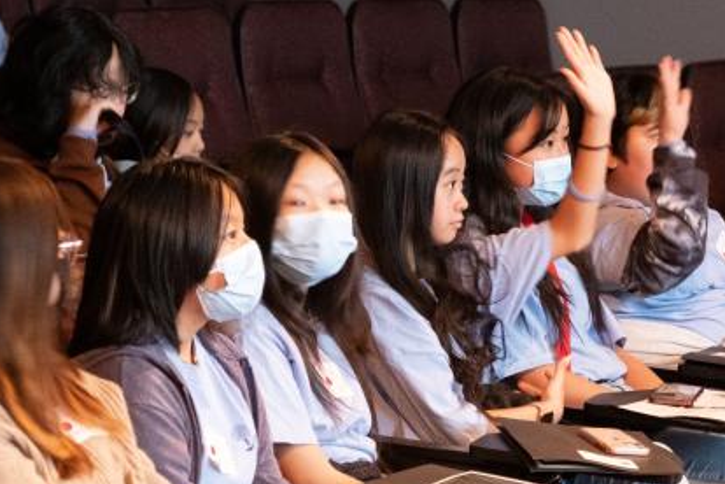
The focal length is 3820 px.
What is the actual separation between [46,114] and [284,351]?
1.52 m

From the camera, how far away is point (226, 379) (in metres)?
5.33

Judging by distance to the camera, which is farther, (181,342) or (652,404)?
(652,404)

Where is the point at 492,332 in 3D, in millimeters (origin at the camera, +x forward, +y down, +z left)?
(6684, 157, -227)

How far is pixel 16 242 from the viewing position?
425 cm

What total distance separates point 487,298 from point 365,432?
2.53 feet

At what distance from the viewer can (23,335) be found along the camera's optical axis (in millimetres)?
4313

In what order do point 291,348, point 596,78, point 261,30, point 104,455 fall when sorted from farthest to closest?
point 261,30 → point 596,78 → point 291,348 → point 104,455

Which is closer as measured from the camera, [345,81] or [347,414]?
[347,414]

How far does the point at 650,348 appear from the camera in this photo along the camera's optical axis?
7.62 m

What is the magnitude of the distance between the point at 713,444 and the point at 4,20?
13.2ft

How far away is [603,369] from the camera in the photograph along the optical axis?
7.15m

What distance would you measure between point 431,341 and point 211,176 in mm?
1120

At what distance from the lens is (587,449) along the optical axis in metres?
5.74

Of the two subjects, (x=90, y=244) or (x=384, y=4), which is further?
(x=384, y=4)

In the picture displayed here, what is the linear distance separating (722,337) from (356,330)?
1.86 m

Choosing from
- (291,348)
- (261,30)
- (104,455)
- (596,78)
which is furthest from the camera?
(261,30)

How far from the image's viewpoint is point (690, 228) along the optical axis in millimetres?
7411

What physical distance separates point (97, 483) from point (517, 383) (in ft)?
7.86

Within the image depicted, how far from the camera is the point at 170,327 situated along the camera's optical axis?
510cm

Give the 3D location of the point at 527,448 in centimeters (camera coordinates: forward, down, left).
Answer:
(570, 31, -25)

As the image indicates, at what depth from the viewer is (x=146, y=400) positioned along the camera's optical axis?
499 cm

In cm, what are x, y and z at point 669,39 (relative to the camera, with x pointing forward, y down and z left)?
(1337, -70, -107)
